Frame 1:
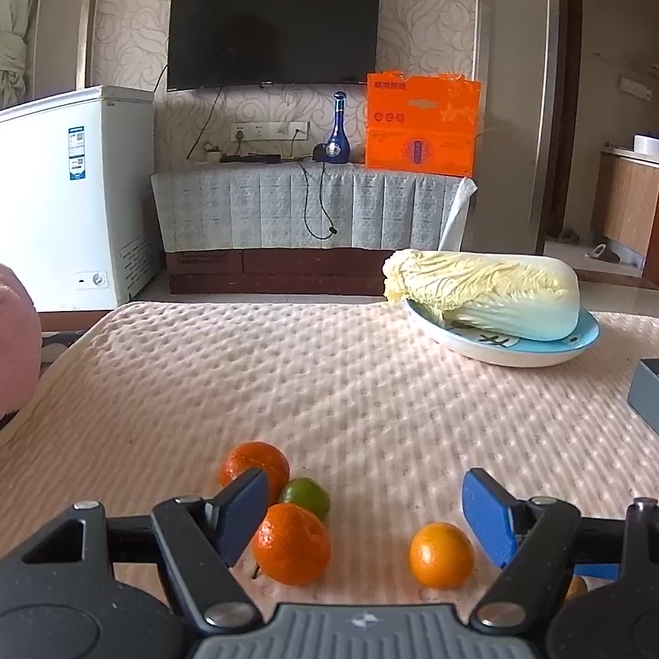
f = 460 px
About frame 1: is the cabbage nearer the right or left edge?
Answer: right
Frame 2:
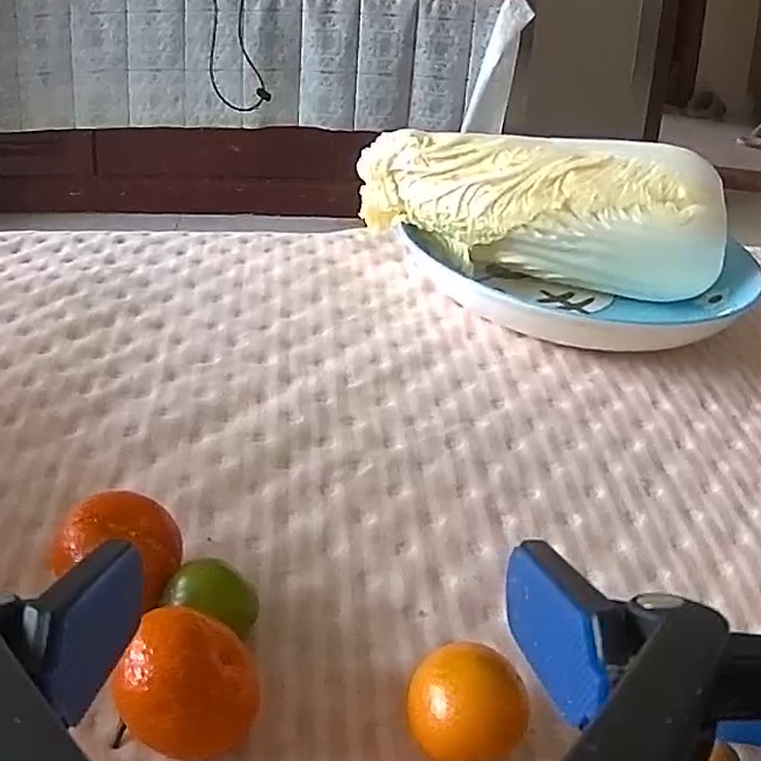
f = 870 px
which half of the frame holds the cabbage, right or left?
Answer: right
